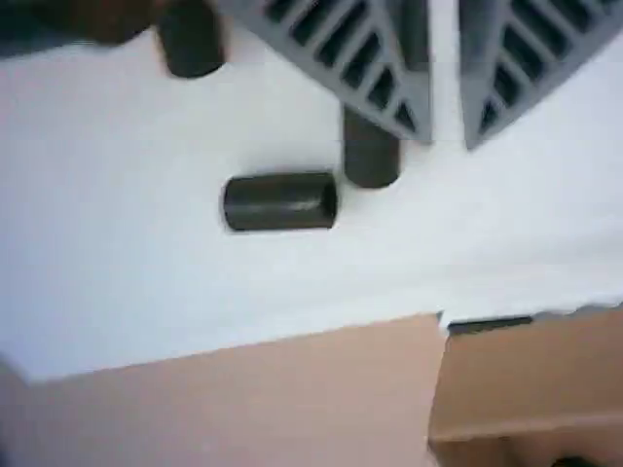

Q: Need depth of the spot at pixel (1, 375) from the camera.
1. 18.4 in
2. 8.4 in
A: 2
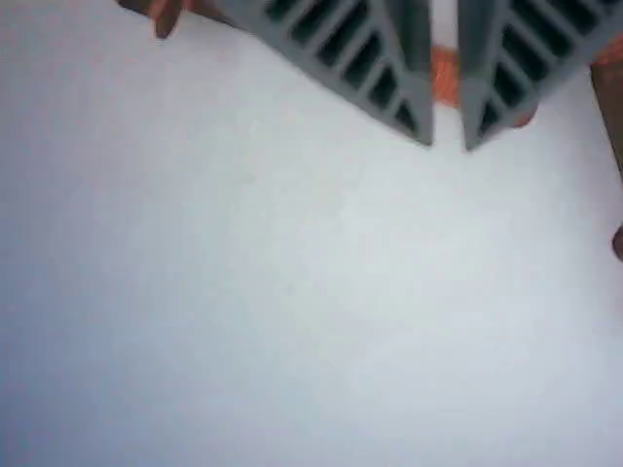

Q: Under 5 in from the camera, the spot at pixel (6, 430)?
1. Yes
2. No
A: 2
